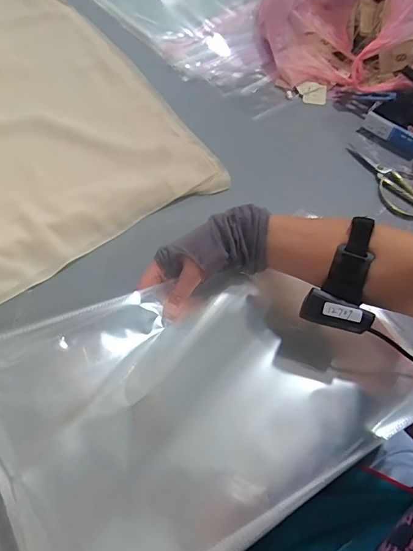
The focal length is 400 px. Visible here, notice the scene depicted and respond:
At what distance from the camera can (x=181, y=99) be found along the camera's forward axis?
73.0cm

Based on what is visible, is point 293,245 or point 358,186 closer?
point 293,245

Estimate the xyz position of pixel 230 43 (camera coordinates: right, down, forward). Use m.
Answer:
(0.047, -0.450, 0.798)

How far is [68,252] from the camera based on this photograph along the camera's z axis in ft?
1.720

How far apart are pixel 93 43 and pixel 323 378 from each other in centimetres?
70.0

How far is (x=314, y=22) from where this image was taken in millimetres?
746

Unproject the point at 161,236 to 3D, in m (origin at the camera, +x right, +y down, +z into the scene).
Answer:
(-0.064, -0.054, 0.566)

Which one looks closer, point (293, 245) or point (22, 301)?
point (293, 245)

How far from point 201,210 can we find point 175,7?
0.492 m

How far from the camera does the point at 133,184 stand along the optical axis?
22.85 inches

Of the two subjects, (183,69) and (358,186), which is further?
(183,69)

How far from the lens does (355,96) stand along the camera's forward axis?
2.342ft

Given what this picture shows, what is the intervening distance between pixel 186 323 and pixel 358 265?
0.635ft

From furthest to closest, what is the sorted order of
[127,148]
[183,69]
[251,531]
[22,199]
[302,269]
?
[183,69], [127,148], [22,199], [302,269], [251,531]

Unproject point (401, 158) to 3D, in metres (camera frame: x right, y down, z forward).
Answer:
(0.310, -0.185, 0.662)

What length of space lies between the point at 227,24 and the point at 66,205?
521mm

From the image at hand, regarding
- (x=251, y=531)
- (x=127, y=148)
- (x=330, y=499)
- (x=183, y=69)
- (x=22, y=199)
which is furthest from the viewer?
(x=183, y=69)

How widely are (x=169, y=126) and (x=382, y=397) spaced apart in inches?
19.77

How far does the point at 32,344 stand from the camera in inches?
15.40

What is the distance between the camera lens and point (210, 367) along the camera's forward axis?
452mm

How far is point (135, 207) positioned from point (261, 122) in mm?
282

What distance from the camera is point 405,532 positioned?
29.7 cm

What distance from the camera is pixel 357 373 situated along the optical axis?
0.522 meters
